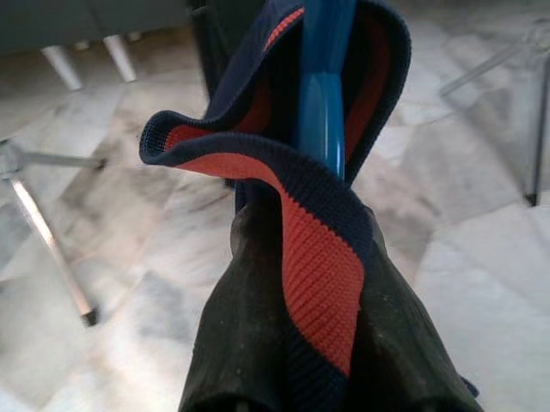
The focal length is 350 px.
In the real scene, the spot at (426, 251) and the spot at (373, 88) are separated by 79.7 centimetres, point to point.
The estimated distance from the spot at (402, 182) to the spot at (394, 93) is 86.3 centimetres.
The depth of the spot at (394, 93) is 7.8 centimetres.
In camera coordinates, the spot at (511, 176) has a depth of 87.2 centimetres.
The depth of the spot at (57, 298) is 78.1 centimetres.
